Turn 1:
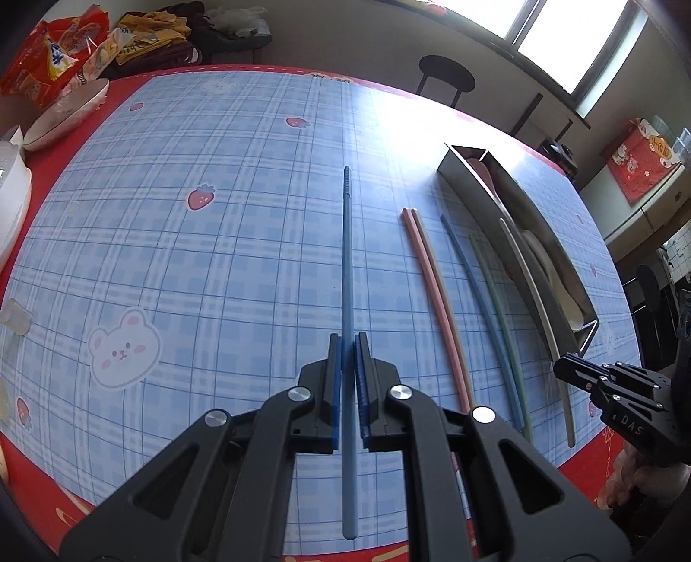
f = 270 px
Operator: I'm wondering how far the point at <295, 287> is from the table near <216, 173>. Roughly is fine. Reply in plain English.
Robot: About 5 inches apart.
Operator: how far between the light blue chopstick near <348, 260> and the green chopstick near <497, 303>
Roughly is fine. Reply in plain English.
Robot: It's about 6 inches.
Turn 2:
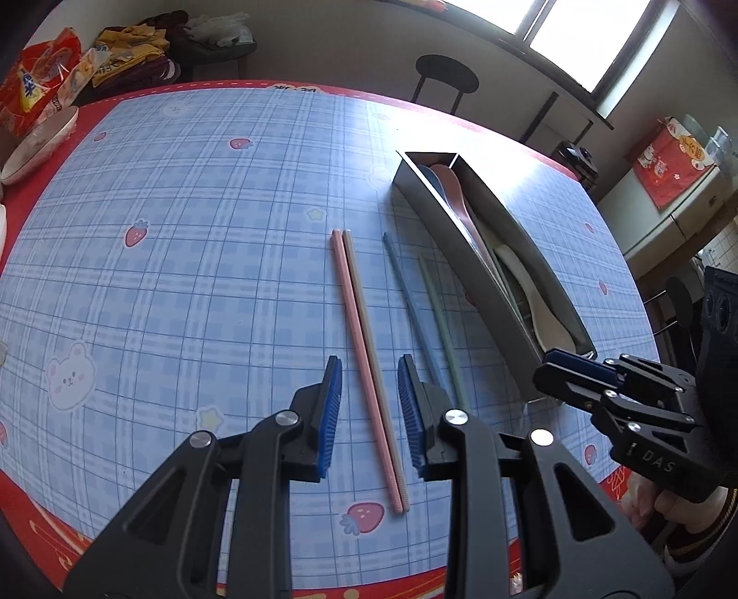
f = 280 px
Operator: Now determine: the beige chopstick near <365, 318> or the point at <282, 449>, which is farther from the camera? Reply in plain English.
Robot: the beige chopstick near <365, 318>
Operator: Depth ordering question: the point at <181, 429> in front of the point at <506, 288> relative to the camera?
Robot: Yep.
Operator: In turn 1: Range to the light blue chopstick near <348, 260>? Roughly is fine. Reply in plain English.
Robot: Roughly 6 inches.
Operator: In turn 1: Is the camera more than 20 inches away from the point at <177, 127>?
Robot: Nope.
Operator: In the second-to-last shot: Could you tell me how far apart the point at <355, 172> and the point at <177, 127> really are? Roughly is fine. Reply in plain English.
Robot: Somewhere around 9 inches.
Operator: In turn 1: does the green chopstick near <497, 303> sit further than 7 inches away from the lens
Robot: Yep.
